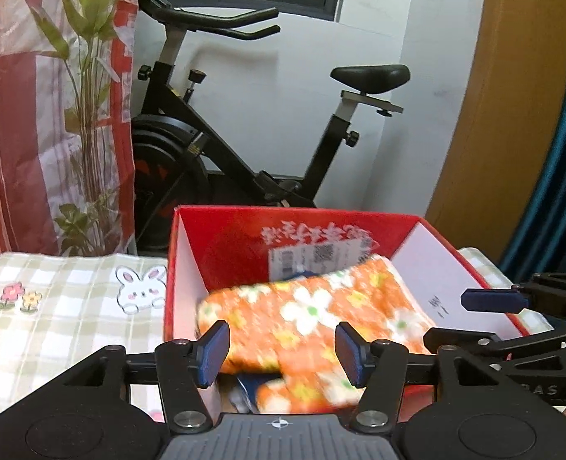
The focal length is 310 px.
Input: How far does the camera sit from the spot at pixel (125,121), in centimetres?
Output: 76.9 cm.
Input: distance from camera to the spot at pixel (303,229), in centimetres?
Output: 35.0 cm.
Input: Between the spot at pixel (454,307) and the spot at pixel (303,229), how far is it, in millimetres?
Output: 195 mm.
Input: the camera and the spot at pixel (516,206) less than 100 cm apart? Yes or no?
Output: Yes.
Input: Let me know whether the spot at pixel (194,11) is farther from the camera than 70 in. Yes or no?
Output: No.
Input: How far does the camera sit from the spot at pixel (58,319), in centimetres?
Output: 29.1 cm.
